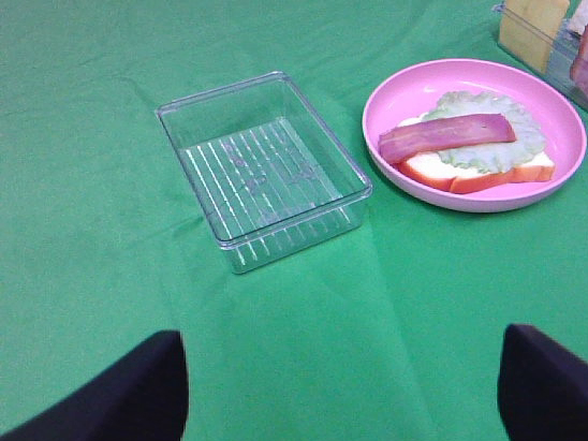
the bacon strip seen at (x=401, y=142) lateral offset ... Right by 6.3 cm
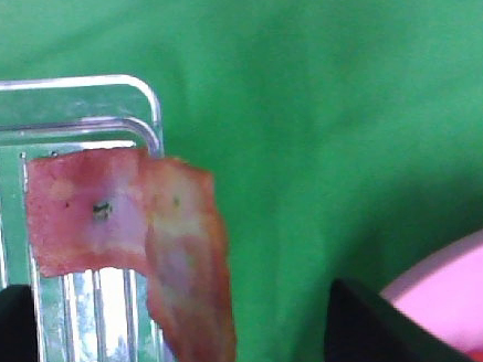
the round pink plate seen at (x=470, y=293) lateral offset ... Right by 10.0 cm
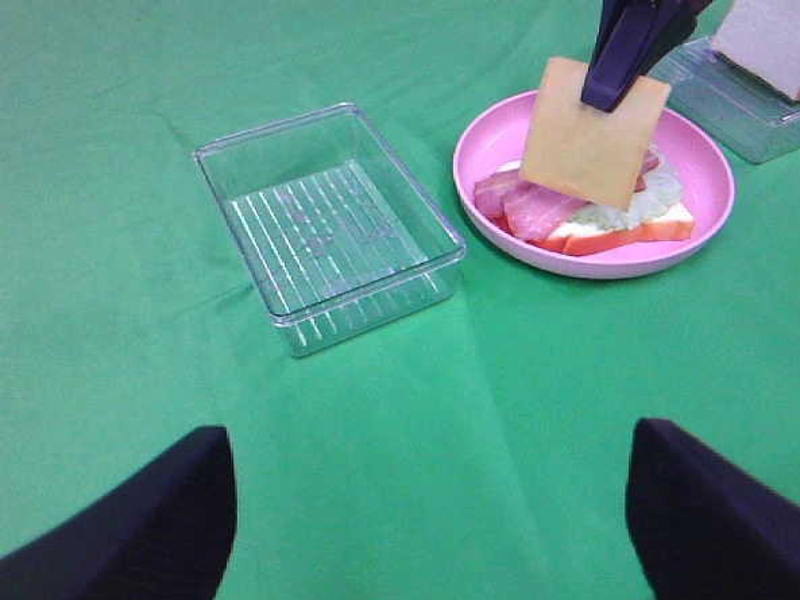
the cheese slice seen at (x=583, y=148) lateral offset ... Right by 10.9 cm
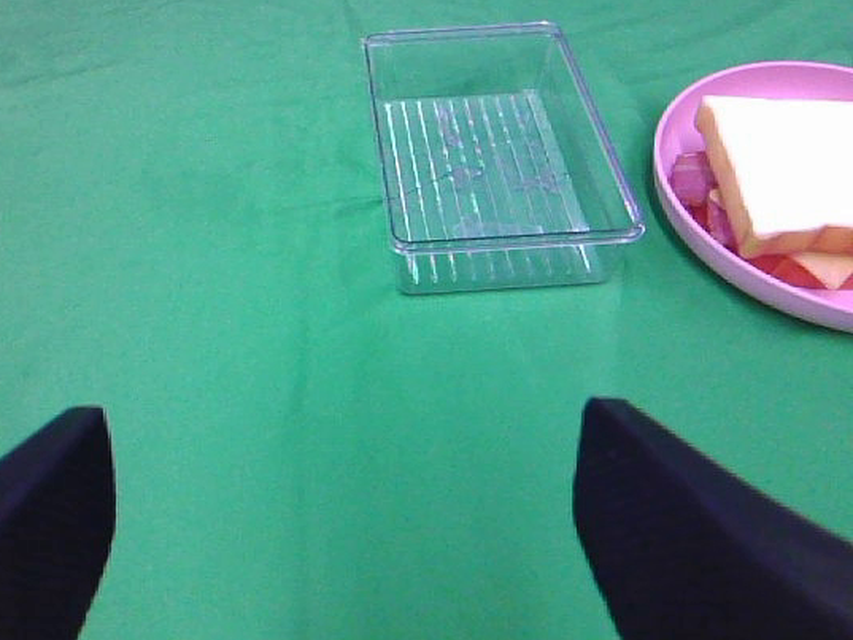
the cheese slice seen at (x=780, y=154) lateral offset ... Right by 25.3 cm
